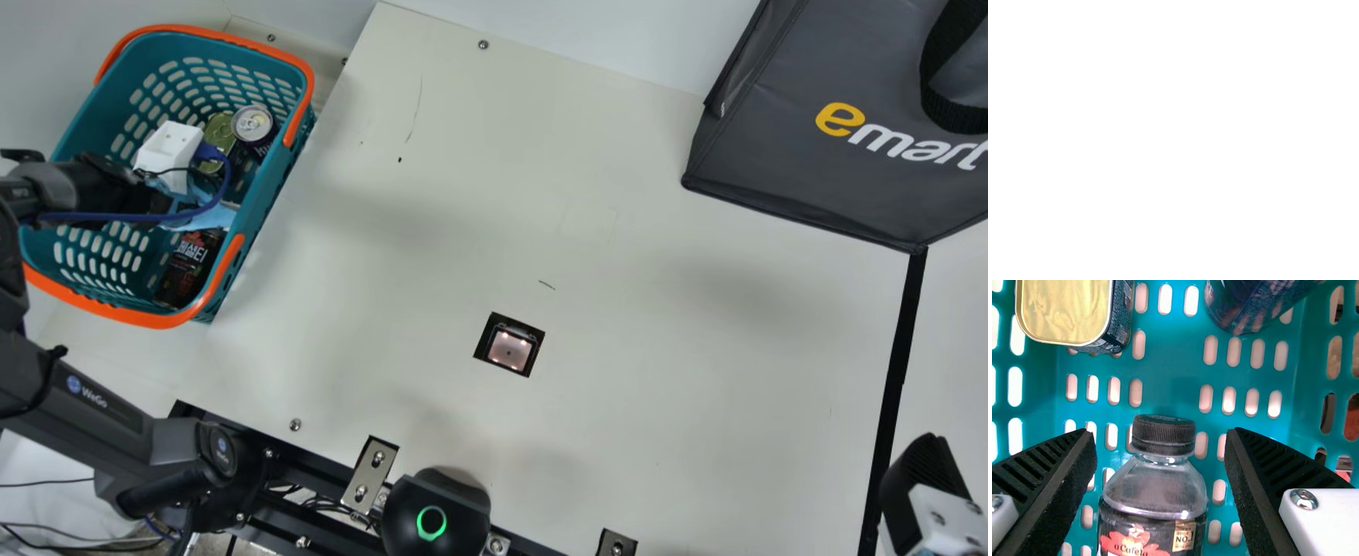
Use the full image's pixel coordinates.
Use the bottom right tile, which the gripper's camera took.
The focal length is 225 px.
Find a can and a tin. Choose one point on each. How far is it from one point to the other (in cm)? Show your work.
Can: at (1252, 303), depth ≈ 11.2 cm
Tin: at (1063, 308), depth ≈ 12.6 cm
Gap across the image ≈ 10.3 cm
Depth gap = 12.6 − 11.2 = 1.4 cm
Straight-line distance = √(gap across the image² + depth gap²) = √(10.3² + 1.4²) = 10.4 cm
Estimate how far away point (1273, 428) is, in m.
0.18
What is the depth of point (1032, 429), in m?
0.17
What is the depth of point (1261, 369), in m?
0.17
